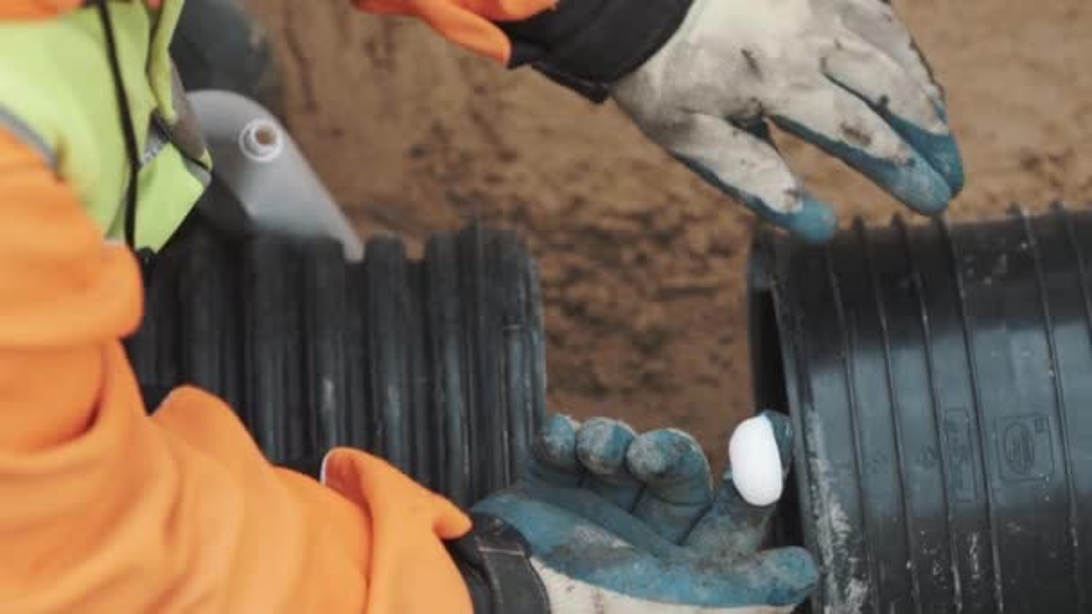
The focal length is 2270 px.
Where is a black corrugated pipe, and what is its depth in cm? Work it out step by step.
Position in the image: (358, 349)
Edges: (149, 313), (545, 385)
Size in pixels = √((545 − 149)² + (385 − 313)²) = 402 px
Physical size ≈ 28.0 cm
Distance from the camera = focal length × physical size / size in pixels = 2270 × 28.0 / 402 = 158.1 cm
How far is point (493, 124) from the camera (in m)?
1.91
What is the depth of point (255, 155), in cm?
160.9
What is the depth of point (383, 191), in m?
1.91
